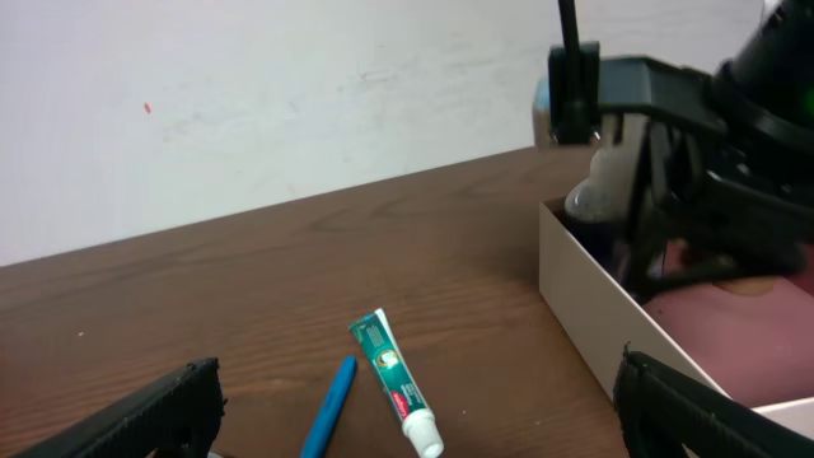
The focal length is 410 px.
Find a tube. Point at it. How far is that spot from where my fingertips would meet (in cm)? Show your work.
Where the fingertips would meet: at (406, 376), depth ≈ 9.5 cm
Tube: at (372, 331), depth ≈ 33.4 cm
Ahead = object depth - fingertip depth = 33.4 - 9.5 = 23.9 cm
Right of the fingertips ≈ -3.0 cm
Down from the fingertips ≈ 4.8 cm
Total distance = sqrt(ahead^2 + right^2 + down^2) = sqrt(23.9^2 + (-3.0)^2 + 4.8^2) = 24.6 cm
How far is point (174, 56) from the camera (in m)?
0.496
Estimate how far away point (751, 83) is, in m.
0.159
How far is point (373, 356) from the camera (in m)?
0.310
